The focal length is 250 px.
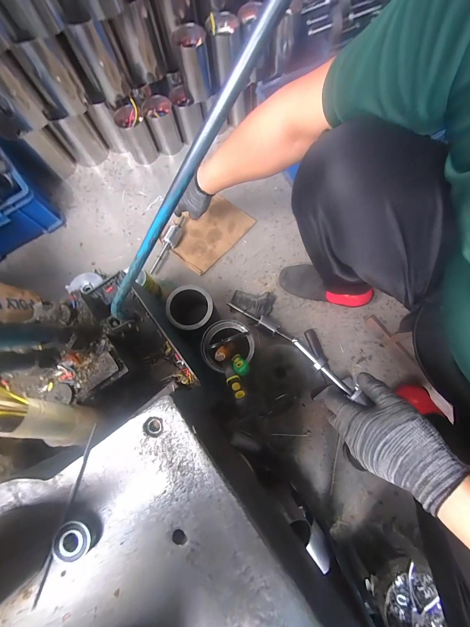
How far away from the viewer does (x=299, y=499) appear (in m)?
0.572

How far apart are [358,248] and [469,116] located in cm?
14.4

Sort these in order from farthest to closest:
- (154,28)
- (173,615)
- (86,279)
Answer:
(154,28)
(86,279)
(173,615)

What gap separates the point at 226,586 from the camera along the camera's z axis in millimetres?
220

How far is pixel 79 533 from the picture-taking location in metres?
0.235

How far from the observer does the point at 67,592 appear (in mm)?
229

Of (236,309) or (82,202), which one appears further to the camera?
(82,202)

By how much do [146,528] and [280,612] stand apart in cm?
14.4

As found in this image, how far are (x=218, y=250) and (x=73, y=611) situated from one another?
2.425 ft

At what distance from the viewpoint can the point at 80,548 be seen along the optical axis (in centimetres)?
23.1

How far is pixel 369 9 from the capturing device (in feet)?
2.427

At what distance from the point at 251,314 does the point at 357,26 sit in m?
0.965

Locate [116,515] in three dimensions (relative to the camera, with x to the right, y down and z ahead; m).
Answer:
(-0.114, 0.199, 0.244)

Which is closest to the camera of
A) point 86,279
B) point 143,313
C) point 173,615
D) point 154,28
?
point 173,615

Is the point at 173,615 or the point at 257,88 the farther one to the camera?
the point at 257,88

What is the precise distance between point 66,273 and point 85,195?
0.939 feet

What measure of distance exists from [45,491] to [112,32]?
3.299 feet

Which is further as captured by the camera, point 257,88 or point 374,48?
point 257,88

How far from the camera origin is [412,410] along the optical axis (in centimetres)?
26.0

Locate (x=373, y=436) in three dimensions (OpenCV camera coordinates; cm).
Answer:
(15.8, 13.9, 26.4)

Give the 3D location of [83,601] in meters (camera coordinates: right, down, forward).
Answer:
(-0.136, 0.263, 0.227)

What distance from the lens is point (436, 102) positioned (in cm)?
20.8

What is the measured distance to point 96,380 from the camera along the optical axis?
1.182ft
